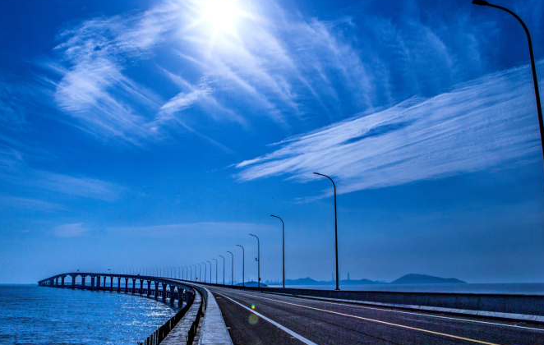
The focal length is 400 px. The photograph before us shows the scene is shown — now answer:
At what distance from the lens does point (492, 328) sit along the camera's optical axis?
1108 cm

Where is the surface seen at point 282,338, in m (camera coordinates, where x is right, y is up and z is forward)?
(0.27, -4.28, 10.24)

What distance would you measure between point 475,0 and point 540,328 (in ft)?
44.1

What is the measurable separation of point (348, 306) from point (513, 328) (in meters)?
12.6

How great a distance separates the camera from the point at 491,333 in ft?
32.3

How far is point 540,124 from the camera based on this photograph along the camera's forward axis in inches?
618

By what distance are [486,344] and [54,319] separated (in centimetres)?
7632

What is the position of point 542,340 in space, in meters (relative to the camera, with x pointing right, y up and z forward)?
(6.01, -3.73, 8.65)

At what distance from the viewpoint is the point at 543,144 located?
1522cm

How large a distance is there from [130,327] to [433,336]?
54177 millimetres

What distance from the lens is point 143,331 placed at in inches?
1982

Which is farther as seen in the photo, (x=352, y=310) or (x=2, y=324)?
(x=2, y=324)

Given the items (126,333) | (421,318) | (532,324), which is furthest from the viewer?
(126,333)

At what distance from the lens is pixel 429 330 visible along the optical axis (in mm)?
10727

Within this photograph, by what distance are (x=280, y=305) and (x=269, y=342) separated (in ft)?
52.9

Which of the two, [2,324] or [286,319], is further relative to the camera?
[2,324]

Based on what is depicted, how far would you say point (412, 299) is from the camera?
66.5 feet

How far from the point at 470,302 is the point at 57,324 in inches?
2464

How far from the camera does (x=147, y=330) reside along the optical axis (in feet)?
168

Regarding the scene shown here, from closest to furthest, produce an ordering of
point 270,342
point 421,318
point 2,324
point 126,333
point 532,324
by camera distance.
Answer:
point 270,342, point 532,324, point 421,318, point 126,333, point 2,324

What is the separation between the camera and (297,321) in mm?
14482

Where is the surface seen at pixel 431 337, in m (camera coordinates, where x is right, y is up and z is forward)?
(3.84, -3.96, 9.43)

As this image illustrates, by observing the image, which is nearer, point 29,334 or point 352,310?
point 352,310
